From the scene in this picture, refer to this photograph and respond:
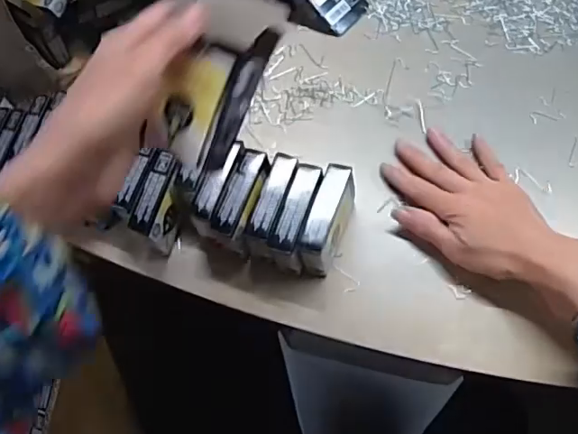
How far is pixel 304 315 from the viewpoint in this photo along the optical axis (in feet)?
1.430

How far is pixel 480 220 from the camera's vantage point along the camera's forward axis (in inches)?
15.95

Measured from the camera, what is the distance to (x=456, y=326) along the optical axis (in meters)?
0.411

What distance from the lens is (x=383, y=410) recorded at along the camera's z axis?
0.436 metres

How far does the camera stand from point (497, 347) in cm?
40.2

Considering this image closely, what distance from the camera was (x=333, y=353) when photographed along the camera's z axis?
43.0 cm

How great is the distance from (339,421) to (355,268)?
13.4 cm

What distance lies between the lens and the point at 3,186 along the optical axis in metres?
0.246

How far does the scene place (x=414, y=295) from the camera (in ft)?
1.393

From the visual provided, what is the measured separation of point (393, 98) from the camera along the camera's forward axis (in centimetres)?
50.1

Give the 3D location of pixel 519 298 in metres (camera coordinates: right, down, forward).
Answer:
(0.177, 0.068, 0.408)

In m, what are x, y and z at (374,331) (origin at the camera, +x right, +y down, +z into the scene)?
(0.062, 0.089, 0.420)

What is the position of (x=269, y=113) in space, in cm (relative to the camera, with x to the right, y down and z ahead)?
(-1.9, -9.4, 50.8)
